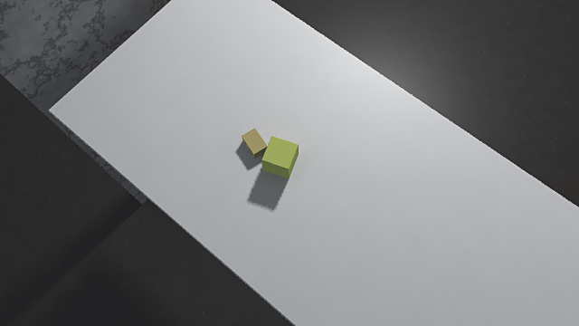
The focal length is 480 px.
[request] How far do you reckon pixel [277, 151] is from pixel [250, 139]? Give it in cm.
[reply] 8 cm
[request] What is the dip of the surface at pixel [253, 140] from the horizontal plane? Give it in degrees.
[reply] 0°
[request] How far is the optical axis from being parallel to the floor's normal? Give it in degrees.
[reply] 21°
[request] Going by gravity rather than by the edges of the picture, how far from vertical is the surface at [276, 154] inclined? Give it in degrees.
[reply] 90°
